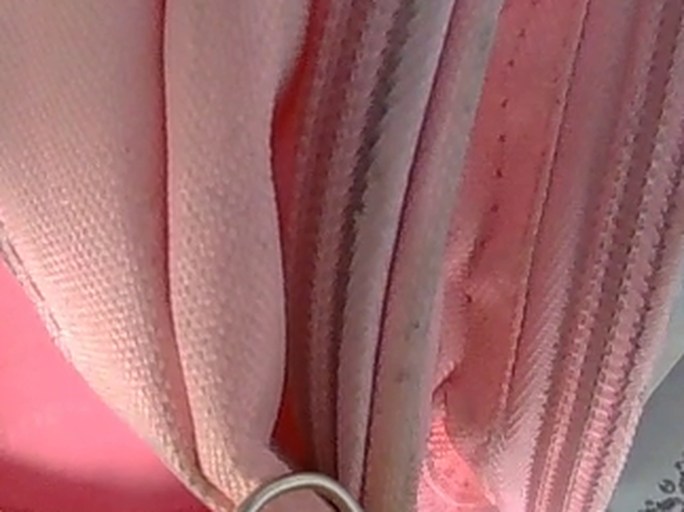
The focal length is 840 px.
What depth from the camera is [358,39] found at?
7.8cm

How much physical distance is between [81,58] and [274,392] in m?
0.035

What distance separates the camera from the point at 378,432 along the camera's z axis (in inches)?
3.19

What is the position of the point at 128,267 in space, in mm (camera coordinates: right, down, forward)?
(-19, 1, 75)

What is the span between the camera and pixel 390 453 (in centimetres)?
8.1

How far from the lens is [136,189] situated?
0.247 ft

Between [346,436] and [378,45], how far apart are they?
37mm

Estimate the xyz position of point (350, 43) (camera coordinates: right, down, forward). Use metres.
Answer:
(0.001, -0.020, 0.079)

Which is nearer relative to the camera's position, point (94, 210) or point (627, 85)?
point (94, 210)

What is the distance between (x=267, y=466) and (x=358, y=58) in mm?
39

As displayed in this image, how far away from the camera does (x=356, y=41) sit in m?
0.078

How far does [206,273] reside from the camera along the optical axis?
0.241ft

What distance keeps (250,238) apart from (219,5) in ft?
0.067

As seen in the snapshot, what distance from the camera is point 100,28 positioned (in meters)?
0.075

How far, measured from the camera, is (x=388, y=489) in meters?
0.081

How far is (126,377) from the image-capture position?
7.8cm

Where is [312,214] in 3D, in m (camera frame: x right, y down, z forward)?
(-0.003, -0.004, 0.082)

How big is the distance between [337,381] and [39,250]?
0.101 feet

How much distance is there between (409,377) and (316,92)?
1.14 inches
